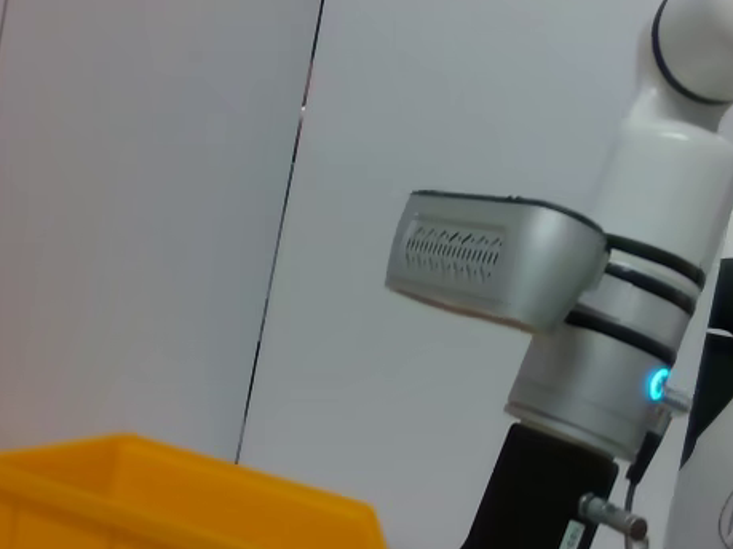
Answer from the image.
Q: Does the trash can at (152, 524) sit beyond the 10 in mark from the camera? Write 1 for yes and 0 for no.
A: 1
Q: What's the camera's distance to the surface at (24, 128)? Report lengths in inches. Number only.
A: 23.7
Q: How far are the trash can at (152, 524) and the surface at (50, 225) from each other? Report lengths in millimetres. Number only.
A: 255
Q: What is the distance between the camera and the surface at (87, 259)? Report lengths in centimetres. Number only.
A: 68.0
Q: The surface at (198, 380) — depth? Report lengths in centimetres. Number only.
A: 85.5
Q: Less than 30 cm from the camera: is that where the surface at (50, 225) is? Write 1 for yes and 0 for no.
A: 0
